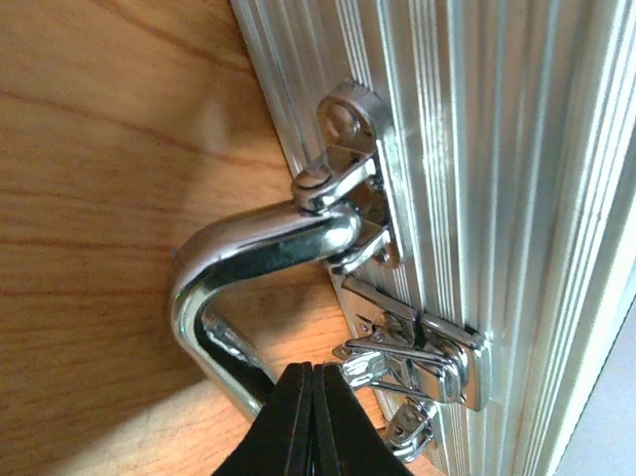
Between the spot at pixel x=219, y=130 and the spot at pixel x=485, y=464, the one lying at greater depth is the spot at pixel x=485, y=464.
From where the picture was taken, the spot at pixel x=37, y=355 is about 6.1 cm away.
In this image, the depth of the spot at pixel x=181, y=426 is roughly 8.8 cm.
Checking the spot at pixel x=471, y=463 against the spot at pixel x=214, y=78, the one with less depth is the spot at pixel x=214, y=78.
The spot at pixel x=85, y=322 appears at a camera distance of 6.6 cm.
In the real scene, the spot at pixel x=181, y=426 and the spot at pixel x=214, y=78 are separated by 7.3 cm, point to point.
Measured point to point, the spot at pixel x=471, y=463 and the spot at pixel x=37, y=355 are 12.9 cm apart.
